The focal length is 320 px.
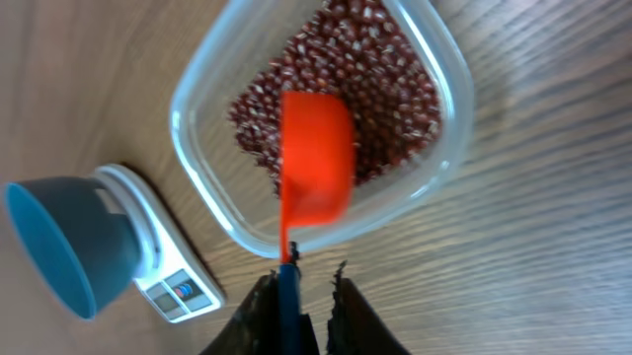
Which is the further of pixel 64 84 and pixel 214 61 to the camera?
pixel 64 84

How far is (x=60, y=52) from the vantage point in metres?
0.390

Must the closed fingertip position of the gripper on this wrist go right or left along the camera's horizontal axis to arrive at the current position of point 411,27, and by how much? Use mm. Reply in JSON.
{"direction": "right", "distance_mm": 34}

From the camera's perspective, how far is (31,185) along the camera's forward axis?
0.305 m

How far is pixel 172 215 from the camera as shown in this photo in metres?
0.377

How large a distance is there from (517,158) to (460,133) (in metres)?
0.080

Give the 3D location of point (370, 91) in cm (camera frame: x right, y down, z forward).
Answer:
(3.1, -4.6, 17.2)

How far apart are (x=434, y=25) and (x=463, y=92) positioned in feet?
0.081

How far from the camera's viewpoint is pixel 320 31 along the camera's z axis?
16.9cm

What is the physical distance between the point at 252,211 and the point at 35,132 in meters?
0.482

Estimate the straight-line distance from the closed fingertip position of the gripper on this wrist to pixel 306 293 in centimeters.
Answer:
21.3

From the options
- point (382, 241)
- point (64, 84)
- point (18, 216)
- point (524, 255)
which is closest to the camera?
point (524, 255)

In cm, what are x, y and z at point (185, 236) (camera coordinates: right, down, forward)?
(-15.1, 7.1, 37.8)

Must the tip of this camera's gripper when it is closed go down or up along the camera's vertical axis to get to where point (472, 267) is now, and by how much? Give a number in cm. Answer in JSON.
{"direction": "down", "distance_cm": 2.3}

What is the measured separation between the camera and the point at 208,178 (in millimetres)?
201

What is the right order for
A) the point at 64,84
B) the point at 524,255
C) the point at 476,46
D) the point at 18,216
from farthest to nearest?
the point at 64,84, the point at 18,216, the point at 524,255, the point at 476,46

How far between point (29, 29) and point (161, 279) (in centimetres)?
36.7

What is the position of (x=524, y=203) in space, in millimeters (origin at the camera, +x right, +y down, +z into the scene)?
(115, 15, 173)

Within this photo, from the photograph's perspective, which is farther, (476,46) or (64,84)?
(64,84)

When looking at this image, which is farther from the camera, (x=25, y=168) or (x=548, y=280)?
(x=25, y=168)

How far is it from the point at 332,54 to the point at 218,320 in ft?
1.199

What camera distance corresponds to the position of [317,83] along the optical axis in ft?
0.601

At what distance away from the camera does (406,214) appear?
0.213 m

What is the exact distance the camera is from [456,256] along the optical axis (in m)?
0.204

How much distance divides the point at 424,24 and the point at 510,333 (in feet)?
0.656

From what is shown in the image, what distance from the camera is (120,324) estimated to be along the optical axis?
63.3 cm

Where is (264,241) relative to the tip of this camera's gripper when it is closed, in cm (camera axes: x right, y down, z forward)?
(-2.9, 0.4, 9.7)
